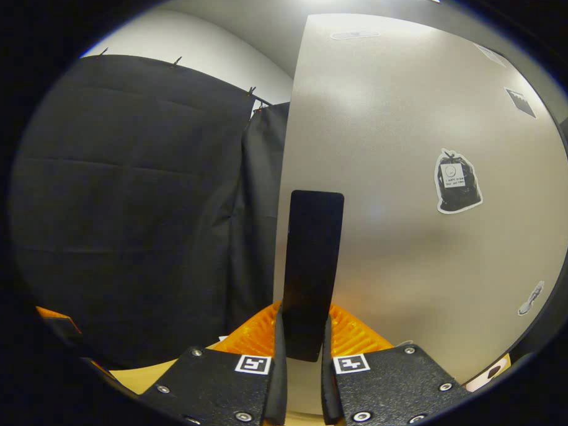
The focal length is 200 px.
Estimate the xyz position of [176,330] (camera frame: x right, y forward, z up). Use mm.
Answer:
(-445, 571, -521)

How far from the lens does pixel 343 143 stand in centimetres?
15.3

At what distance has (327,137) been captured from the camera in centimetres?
15.9

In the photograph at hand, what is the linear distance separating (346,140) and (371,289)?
144 mm

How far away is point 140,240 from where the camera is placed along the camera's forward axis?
529 millimetres

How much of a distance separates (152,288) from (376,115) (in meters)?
0.801

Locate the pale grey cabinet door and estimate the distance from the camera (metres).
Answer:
(425, 173), 0.124 metres

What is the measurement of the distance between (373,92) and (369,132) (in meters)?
0.054

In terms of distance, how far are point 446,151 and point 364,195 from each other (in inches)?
3.31

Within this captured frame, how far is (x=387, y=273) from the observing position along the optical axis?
0.136 metres

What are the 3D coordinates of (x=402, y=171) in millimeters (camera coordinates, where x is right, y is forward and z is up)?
(93, 133, 38)

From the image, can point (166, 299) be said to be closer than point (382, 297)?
No

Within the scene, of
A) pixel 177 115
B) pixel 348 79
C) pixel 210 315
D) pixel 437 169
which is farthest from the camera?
pixel 210 315

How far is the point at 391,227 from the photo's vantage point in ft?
0.449

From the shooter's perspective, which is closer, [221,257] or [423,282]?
[423,282]

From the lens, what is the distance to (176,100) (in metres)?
0.507

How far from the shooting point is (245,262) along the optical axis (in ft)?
2.670

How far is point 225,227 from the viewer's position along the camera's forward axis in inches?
33.03
